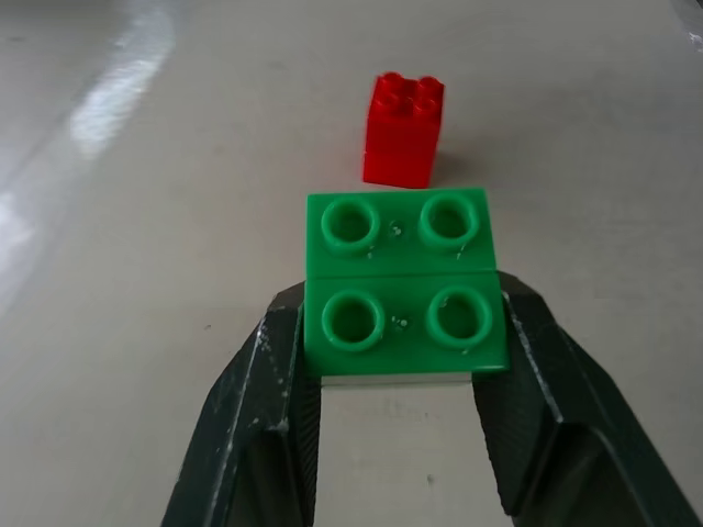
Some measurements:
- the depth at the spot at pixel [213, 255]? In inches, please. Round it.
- 6 inches
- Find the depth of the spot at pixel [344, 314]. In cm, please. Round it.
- 7 centimetres
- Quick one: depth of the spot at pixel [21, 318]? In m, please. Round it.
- 0.14 metres
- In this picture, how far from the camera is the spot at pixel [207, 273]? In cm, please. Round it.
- 15 centimetres
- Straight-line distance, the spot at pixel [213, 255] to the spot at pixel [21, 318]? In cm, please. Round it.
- 7 centimetres
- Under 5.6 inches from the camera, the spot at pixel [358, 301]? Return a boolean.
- true
